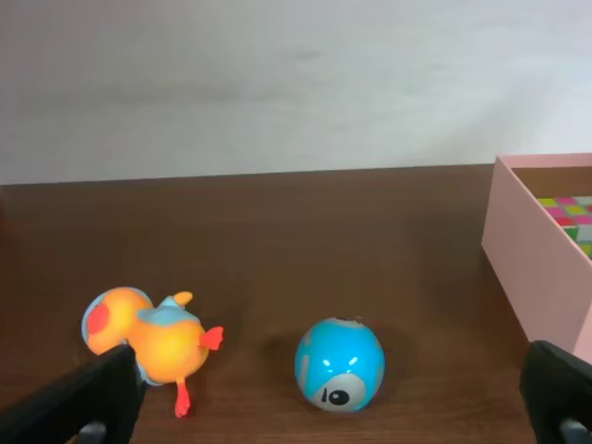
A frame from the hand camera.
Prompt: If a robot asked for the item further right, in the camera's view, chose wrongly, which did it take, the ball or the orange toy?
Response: the orange toy

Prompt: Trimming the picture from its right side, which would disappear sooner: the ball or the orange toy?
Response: the ball

